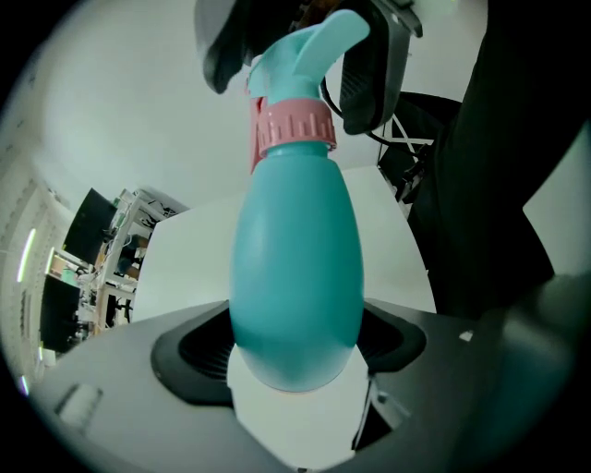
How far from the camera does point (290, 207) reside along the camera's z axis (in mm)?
66

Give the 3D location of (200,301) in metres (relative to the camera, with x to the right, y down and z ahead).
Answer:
(-0.203, 0.148, 0.249)

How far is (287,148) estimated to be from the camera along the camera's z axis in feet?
0.235

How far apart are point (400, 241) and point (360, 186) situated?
5.59 inches

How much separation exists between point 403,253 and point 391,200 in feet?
0.360

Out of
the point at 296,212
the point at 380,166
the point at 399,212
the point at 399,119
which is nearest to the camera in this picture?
the point at 296,212

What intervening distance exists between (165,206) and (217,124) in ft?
4.131

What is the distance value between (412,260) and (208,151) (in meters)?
1.267

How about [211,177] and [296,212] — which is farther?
[211,177]

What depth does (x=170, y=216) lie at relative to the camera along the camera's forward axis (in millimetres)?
1363

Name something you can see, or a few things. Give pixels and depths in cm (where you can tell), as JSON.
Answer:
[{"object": "pink collar", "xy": [294, 128], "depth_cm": 6.8}, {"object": "teal spray bottle", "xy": [296, 268]}]

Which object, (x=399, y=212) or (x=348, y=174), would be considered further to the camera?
(x=348, y=174)

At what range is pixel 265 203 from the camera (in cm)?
7.0

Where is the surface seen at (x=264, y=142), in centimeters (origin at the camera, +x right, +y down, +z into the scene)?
(-1.8, -5.4, 7.4)

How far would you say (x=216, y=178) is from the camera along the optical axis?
3.603 ft

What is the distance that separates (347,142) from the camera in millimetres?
863

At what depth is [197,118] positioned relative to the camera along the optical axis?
0.636 m

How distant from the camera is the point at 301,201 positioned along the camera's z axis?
6.6cm
